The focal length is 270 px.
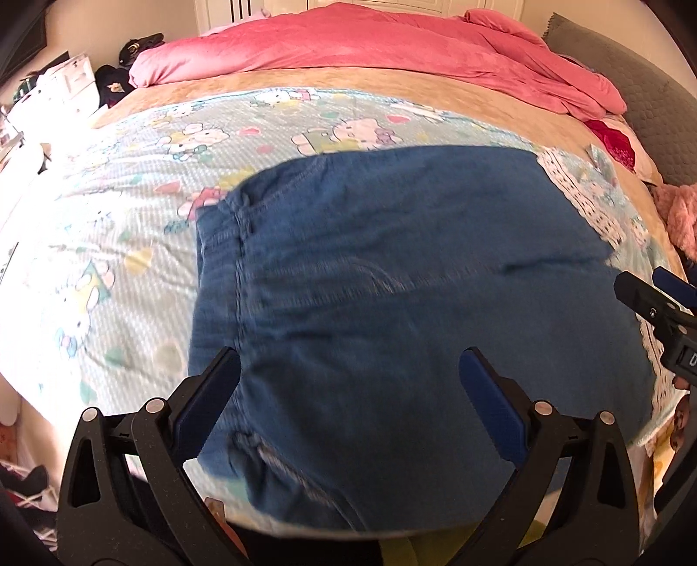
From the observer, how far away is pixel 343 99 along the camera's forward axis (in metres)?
0.369

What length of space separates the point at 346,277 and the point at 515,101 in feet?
2.586

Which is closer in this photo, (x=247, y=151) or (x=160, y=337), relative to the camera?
(x=160, y=337)

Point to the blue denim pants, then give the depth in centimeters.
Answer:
[392, 270], 18.8 centimeters

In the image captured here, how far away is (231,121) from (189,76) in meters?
0.445

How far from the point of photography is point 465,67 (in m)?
0.526

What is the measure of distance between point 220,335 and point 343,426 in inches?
3.55

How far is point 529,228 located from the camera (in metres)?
0.222

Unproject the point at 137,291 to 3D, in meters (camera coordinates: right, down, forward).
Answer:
(-0.184, 0.012, 0.181)

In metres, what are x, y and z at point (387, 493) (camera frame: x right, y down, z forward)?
(0.021, 0.119, 0.112)

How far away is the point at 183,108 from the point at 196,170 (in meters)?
0.275

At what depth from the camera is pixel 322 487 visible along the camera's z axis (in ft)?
0.359

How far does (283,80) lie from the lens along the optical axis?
435mm

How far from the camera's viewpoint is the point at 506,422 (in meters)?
0.064

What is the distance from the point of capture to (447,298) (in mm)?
178

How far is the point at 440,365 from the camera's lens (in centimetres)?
15.7

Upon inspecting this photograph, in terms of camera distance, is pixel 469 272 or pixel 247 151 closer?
pixel 469 272

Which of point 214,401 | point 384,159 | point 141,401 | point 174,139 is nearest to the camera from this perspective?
point 214,401

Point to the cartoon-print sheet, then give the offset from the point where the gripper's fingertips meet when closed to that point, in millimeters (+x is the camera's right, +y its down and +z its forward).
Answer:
(130, 243), offset (-224, -70, 77)
